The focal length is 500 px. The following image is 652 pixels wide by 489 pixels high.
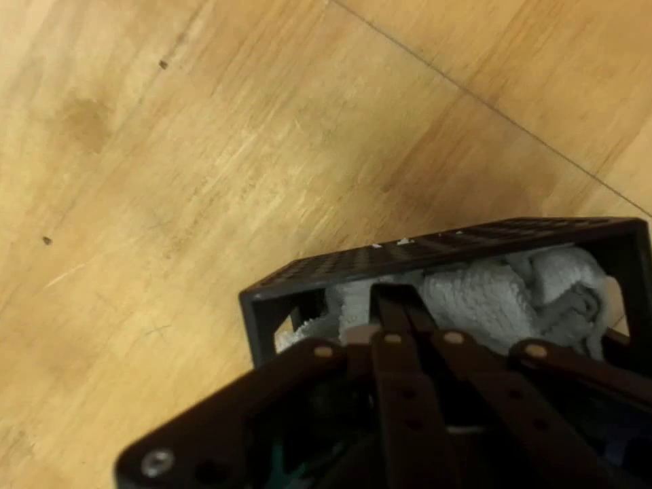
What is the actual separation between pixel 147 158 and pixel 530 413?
28.2 cm

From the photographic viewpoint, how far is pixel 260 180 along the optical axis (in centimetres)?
30.8

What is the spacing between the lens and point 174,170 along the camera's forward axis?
0.312m

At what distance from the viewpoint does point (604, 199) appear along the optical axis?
29.3cm

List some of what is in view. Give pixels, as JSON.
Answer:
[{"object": "cloth", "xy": [477, 295]}]

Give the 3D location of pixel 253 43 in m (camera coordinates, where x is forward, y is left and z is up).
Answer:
(0.305, 0.045, 0.124)

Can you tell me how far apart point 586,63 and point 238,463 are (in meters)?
0.299

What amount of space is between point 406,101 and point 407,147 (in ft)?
0.090

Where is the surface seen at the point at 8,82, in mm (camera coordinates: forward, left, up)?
(316, 207, 106)

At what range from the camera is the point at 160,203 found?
1.028 ft

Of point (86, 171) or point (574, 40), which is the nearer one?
point (574, 40)

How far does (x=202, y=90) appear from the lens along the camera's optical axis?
1.011 feet

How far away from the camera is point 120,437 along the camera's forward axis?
1.068 feet

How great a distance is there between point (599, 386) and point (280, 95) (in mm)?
249

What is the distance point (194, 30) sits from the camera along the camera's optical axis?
30.7 cm

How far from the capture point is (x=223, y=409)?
0.093 meters

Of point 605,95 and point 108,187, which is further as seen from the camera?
point 108,187

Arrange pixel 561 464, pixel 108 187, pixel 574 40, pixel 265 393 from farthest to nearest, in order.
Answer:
1. pixel 108 187
2. pixel 574 40
3. pixel 265 393
4. pixel 561 464
